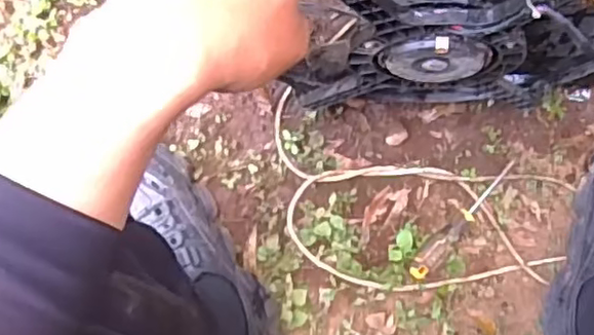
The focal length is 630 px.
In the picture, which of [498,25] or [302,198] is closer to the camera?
[498,25]

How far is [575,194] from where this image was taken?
0.738 metres

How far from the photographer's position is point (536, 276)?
74.4cm

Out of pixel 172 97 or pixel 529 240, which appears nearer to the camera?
pixel 172 97

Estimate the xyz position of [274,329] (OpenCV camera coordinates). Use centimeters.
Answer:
(-2.0, 18.5, 76.2)

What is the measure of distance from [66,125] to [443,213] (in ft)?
1.854

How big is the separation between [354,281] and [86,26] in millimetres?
549

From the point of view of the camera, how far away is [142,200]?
2.380ft

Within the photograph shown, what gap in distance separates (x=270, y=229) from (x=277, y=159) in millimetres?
83

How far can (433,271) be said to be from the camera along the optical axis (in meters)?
0.733

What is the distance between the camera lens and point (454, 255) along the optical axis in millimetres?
746

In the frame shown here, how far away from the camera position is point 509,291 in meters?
0.747

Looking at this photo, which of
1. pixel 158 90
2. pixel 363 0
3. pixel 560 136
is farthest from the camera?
pixel 560 136

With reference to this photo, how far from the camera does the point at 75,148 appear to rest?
24.7cm

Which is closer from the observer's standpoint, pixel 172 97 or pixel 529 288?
pixel 172 97

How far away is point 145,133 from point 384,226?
538mm

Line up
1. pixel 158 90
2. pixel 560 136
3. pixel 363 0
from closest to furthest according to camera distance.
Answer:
pixel 158 90 → pixel 363 0 → pixel 560 136

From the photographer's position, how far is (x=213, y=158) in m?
0.779

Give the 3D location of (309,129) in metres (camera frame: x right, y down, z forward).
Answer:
(0.018, -0.046, 0.767)

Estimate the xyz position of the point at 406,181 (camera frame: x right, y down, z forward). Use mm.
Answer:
(137, 17, 763)

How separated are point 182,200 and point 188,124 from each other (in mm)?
100

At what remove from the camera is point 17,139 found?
0.247m
